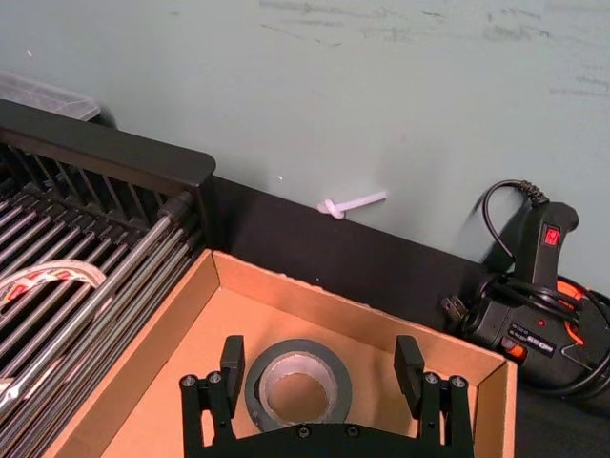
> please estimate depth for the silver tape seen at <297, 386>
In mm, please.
Depth: 234 mm.
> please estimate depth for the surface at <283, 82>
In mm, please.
Depth: 279 mm.
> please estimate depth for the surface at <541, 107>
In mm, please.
Depth: 215 mm.
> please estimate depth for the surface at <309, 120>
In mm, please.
Depth: 293 mm.
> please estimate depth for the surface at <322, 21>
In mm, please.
Depth: 236 mm.
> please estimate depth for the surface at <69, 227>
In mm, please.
Depth: 308 mm.
